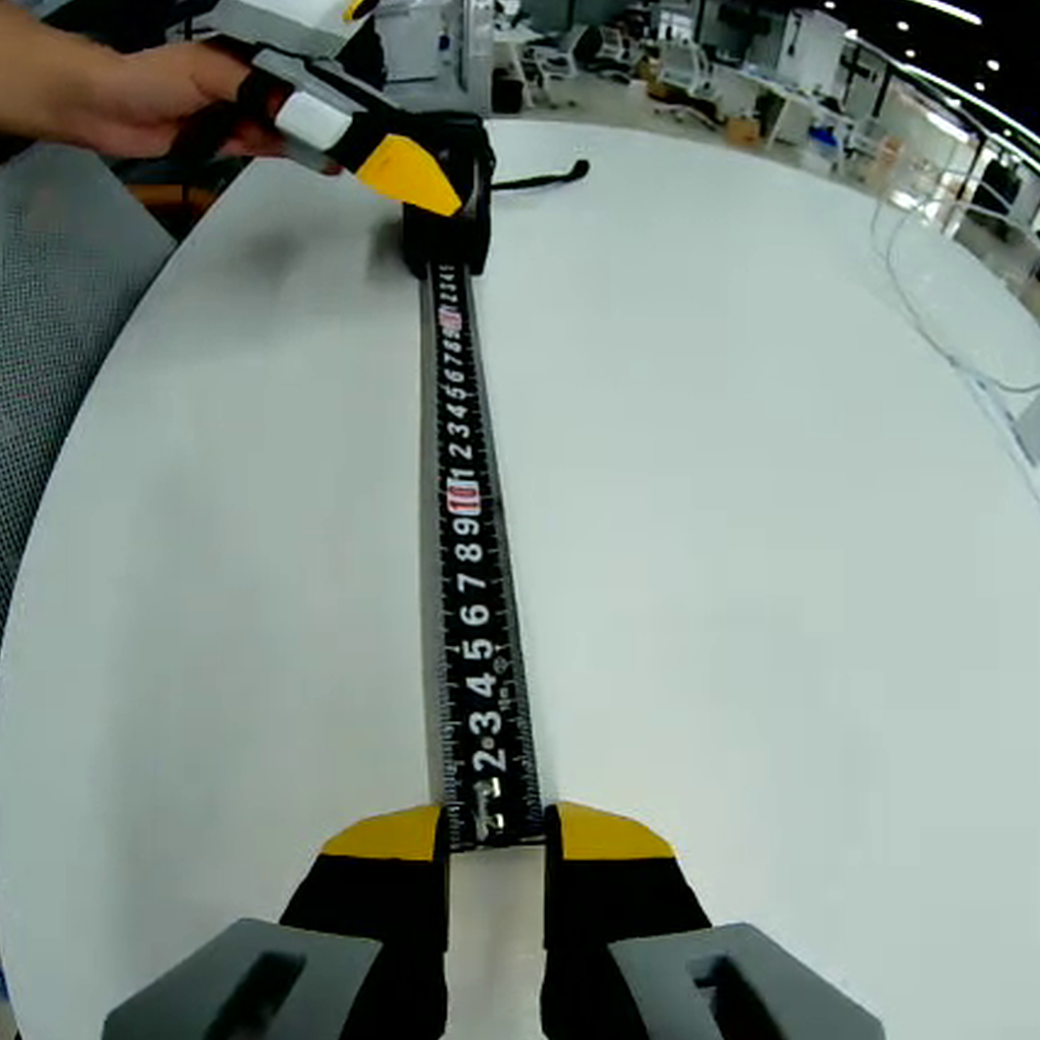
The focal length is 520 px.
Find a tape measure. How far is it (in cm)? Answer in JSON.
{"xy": [489, 793], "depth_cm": 11.1}
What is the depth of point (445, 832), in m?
0.091
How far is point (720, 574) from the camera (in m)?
0.162
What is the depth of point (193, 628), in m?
0.144
